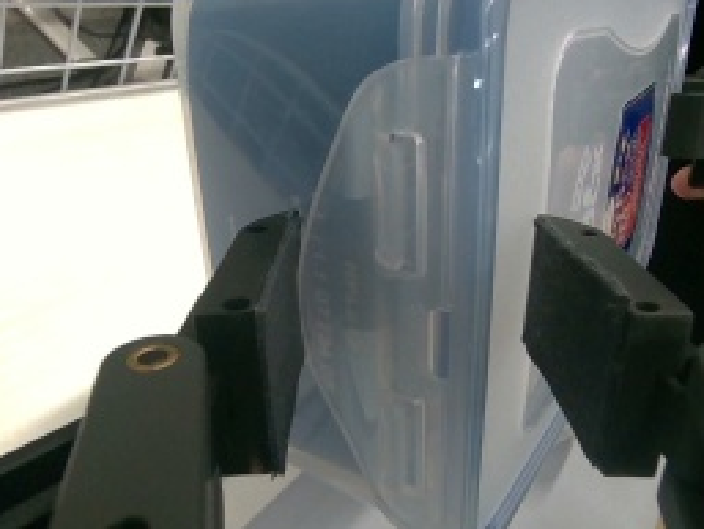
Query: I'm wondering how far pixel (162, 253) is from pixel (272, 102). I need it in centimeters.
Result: about 35.0 cm
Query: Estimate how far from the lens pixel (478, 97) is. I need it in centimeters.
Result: about 10.3 cm
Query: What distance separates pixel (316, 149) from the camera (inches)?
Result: about 5.3 in
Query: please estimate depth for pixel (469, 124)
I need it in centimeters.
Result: about 10.5 cm
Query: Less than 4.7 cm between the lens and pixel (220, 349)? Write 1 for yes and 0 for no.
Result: 0
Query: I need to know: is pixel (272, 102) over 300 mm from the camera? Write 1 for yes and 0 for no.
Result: 0
